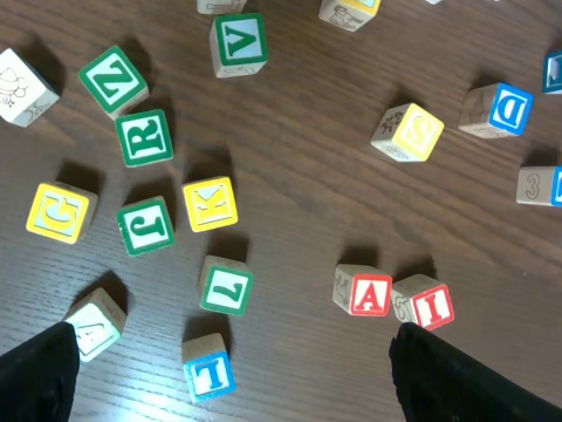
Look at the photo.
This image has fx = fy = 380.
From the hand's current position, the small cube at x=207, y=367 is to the left.
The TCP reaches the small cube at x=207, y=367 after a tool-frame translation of 1.6 centimetres to the left, 12.9 centimetres down and 10.7 centimetres forward.
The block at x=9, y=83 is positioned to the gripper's left.
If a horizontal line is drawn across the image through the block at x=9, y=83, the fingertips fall below it.
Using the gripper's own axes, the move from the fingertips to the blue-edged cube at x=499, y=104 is 18.5 centimetres to the right, 2.3 centimetres up and 19.7 centimetres forward.
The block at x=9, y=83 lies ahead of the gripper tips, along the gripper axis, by 15.2 centimetres.
